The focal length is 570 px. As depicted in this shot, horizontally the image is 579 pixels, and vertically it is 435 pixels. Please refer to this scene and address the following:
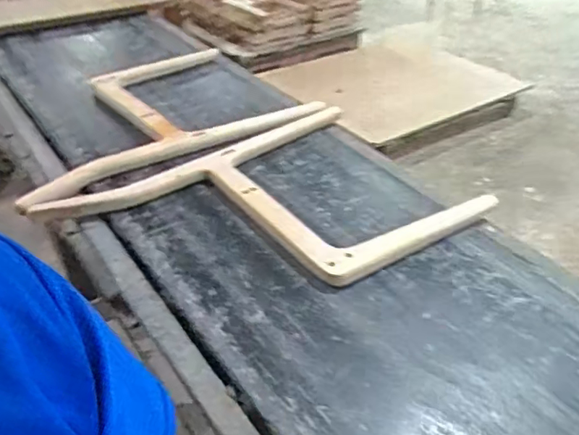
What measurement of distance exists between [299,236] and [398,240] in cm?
19.0

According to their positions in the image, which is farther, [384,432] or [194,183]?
[194,183]

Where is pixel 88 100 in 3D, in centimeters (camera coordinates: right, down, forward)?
(-51.0, -29.7, 144.6)

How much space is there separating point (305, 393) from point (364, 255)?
0.297 metres

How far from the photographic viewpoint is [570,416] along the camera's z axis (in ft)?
2.564

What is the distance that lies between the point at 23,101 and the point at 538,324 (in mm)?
1218

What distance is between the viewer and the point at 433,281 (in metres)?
1.009

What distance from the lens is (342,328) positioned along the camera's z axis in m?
0.901

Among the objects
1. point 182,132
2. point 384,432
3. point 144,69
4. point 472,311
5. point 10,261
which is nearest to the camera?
point 10,261

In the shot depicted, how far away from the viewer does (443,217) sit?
1111 mm

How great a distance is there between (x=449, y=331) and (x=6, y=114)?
119.3 centimetres

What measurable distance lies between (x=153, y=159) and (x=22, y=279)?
1.043 metres

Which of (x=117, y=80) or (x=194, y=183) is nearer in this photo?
(x=194, y=183)

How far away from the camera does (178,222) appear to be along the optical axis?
1.086m

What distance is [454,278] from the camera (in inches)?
40.01

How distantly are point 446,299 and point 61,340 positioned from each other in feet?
2.680

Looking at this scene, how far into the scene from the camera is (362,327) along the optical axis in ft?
2.961

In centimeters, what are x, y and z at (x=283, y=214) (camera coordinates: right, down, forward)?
(-1.2, -0.6, 108.4)

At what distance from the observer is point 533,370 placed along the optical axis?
33.37 inches

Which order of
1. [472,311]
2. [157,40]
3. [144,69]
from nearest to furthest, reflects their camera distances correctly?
1. [472,311]
2. [144,69]
3. [157,40]

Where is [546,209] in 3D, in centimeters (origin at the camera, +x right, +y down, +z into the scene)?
(112.9, -3.7, 250.7)

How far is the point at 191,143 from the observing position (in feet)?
4.198

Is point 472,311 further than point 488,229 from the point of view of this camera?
No
